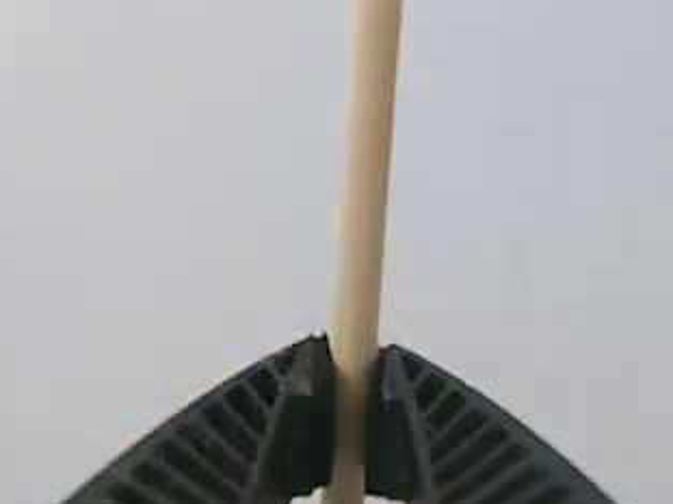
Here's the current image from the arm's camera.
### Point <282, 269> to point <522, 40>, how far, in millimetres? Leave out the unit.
154

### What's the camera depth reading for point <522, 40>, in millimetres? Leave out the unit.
372

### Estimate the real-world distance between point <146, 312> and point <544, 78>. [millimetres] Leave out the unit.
234

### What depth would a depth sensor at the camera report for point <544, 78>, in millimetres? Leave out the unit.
372

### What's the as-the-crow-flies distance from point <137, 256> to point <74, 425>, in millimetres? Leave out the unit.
107

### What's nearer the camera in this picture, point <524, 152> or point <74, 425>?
point <524, 152>

